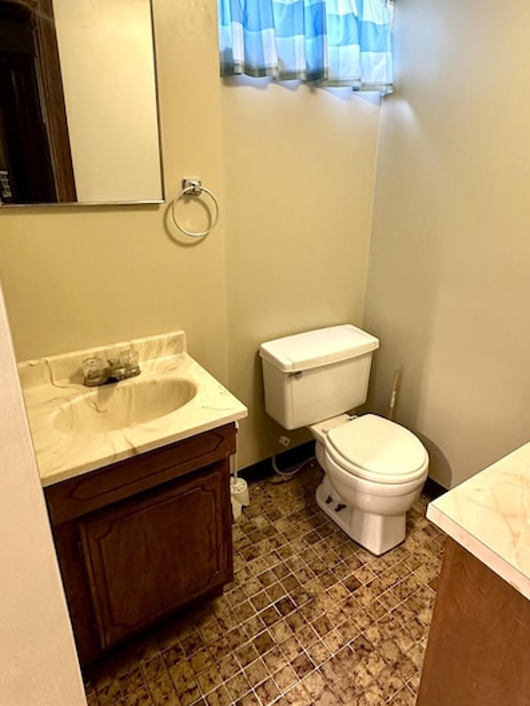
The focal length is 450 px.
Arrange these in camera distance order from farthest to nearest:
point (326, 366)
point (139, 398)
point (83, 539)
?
point (326, 366)
point (139, 398)
point (83, 539)

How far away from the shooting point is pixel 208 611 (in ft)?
5.51

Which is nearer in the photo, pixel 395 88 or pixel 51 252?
pixel 51 252

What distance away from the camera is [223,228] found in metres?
1.66

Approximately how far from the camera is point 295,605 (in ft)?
5.55

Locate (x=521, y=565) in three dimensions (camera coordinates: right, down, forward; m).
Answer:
(0.40, 0.33, 0.70)

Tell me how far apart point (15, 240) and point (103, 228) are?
0.79 ft

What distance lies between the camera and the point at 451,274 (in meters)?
1.76

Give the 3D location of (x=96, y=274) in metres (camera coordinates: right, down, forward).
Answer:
(-0.53, -0.26, 1.48)

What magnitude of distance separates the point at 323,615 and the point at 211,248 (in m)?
1.36

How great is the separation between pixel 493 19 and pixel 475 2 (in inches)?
4.1

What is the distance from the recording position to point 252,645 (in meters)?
1.57

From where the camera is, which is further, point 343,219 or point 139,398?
point 343,219

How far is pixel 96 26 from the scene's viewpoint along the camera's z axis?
1230mm

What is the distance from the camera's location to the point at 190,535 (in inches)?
56.4

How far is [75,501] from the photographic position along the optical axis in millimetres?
1178

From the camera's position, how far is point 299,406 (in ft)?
6.41

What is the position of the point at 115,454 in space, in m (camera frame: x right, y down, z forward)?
(-0.35, 0.24, 1.16)

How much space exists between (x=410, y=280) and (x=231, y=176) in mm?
905

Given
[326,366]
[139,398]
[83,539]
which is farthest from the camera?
[326,366]

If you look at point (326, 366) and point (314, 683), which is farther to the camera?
point (326, 366)

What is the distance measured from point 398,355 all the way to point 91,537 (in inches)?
58.3

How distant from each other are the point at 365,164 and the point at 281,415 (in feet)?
3.91
